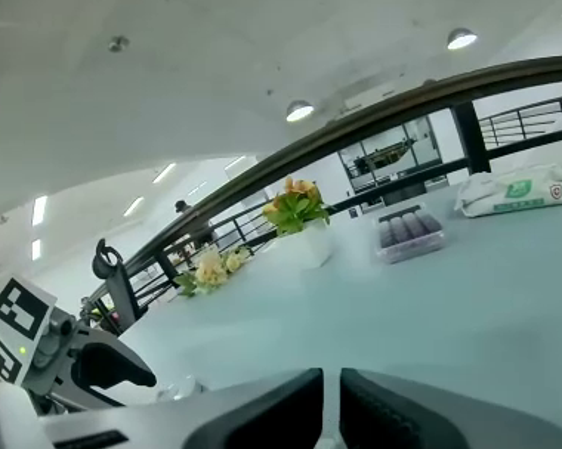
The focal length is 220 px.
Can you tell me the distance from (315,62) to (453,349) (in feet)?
16.986

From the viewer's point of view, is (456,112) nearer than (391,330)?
No

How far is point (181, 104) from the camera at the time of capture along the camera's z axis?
338.3 cm

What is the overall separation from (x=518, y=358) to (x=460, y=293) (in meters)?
0.077

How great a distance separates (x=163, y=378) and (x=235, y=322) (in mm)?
129

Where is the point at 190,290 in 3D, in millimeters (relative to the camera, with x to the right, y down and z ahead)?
(-262, 177, 613)

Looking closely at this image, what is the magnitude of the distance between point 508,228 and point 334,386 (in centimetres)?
25.6

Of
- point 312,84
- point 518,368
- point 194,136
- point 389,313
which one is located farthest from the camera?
point 312,84

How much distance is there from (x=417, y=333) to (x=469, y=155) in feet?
2.007

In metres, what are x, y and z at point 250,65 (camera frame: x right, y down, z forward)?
(-0.605, -2.703, 3.579)

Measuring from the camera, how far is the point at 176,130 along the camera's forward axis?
11.691ft

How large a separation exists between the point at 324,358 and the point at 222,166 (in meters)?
6.150

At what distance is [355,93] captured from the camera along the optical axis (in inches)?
203.16

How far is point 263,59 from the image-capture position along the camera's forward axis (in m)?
3.582

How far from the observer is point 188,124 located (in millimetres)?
3691

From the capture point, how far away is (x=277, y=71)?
395.0 centimetres

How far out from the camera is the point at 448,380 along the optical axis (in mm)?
83

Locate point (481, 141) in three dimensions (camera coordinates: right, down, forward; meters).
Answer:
(0.525, -0.257, 0.453)

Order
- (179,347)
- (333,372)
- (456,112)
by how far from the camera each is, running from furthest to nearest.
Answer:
(456,112) → (179,347) → (333,372)

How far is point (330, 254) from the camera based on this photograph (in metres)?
0.374

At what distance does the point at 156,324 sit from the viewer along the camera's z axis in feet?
1.805

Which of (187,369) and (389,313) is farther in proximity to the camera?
(187,369)

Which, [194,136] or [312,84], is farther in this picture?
[312,84]
